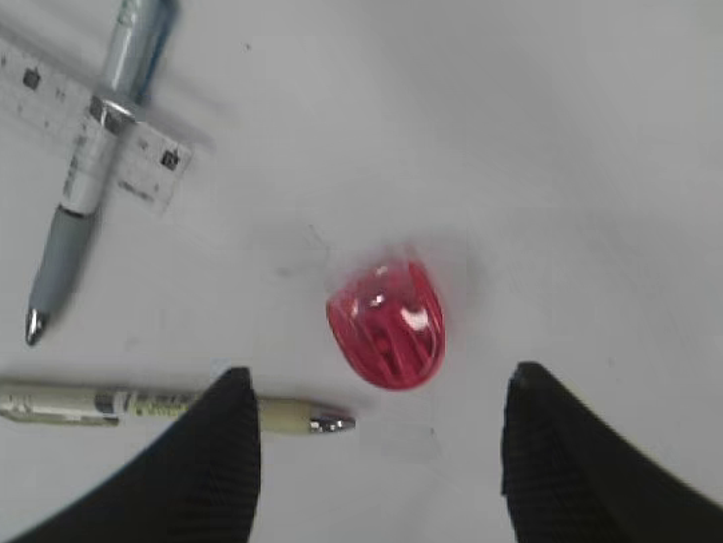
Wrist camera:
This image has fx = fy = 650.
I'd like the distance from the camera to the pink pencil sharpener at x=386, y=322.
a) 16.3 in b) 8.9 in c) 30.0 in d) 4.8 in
b
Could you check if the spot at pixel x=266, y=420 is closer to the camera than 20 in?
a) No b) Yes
b
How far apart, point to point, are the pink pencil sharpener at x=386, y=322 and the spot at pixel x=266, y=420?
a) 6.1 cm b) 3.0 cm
a
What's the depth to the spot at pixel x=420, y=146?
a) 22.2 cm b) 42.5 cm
a
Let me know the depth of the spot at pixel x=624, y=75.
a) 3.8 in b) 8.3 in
b
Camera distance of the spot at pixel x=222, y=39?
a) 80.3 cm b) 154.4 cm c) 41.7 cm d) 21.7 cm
d
